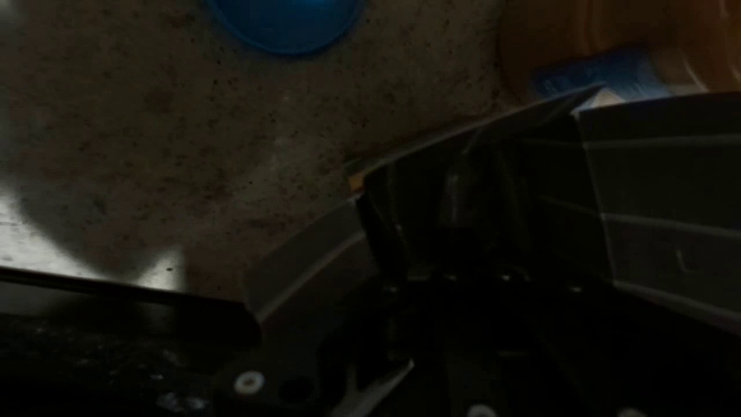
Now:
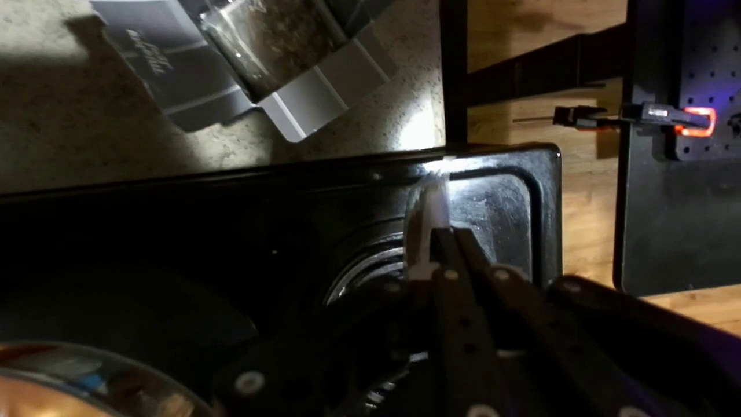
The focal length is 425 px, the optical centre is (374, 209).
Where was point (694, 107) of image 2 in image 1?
out of view
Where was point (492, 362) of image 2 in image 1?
on the gripper
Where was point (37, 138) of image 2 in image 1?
[98, 222]
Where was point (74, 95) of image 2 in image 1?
[158, 184]
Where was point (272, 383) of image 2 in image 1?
on the gripper
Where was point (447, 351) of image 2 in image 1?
on the gripper
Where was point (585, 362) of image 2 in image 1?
on the gripper
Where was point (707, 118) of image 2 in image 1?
out of view
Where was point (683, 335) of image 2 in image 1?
on the gripper
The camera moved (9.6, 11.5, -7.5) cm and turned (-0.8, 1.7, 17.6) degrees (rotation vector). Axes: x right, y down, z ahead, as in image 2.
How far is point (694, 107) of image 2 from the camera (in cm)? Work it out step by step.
Same point in image 1: out of view, so can't triangulate
Estimated depth ≈ 43.6 cm
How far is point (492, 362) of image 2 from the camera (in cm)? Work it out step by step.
Same point in image 1: it moves with the camera, so can't triangulate
Estimated depth ≈ 8.5 cm
